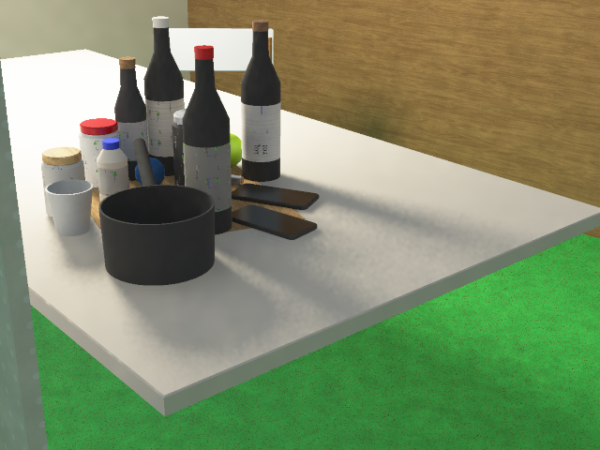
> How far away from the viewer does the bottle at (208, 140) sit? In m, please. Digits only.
1.33
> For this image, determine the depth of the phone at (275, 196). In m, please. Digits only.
1.54
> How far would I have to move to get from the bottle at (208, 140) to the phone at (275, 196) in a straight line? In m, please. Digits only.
0.25
